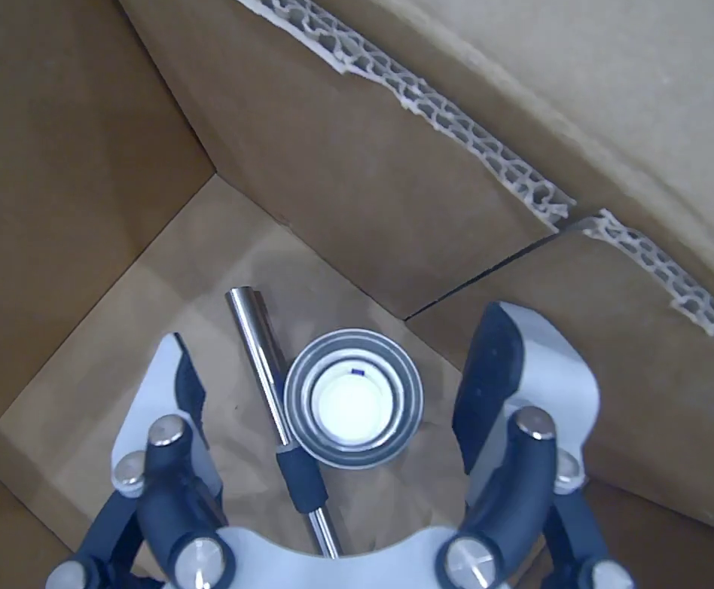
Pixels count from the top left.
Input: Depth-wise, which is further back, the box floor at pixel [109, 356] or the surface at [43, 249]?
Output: The box floor at pixel [109, 356]
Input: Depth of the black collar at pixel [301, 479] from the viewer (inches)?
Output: About 6.8 inches
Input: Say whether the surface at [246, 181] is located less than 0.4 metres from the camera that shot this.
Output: Yes
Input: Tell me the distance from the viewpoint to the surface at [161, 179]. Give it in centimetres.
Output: About 18.2 centimetres
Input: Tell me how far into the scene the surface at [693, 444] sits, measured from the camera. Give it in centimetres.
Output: About 9.4 centimetres
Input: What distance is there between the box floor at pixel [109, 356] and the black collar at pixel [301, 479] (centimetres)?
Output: About 12.6 centimetres
